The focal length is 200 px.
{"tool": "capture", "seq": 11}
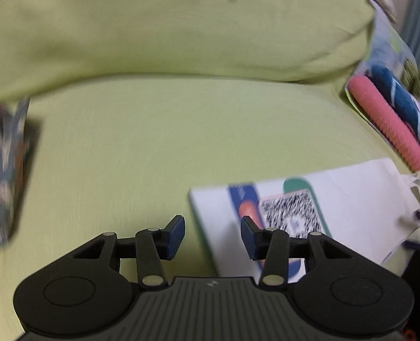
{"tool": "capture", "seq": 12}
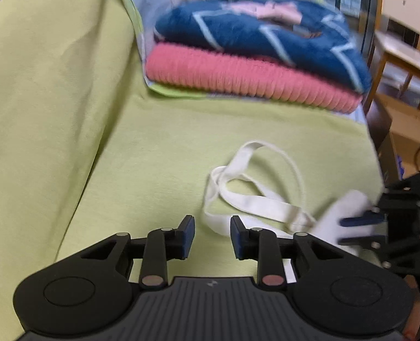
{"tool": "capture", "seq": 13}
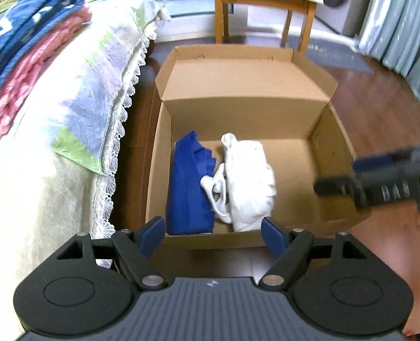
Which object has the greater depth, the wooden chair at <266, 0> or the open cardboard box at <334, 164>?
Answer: The wooden chair.
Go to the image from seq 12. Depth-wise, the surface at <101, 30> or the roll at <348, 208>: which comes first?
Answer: The roll at <348, 208>.
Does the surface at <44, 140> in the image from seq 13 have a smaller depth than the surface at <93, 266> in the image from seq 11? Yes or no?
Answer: No.
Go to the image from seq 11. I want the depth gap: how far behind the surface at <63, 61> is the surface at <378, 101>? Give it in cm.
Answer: 17.4cm.
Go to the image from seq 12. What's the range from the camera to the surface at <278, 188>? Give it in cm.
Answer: 30.2cm.
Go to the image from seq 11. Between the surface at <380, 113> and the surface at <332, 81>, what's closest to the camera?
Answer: The surface at <380, 113>.
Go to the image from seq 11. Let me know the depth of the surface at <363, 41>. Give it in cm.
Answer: 40.1cm.
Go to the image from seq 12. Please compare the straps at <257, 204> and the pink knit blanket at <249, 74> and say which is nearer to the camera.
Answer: The straps.
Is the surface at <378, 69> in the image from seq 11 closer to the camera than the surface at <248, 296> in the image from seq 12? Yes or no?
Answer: No.
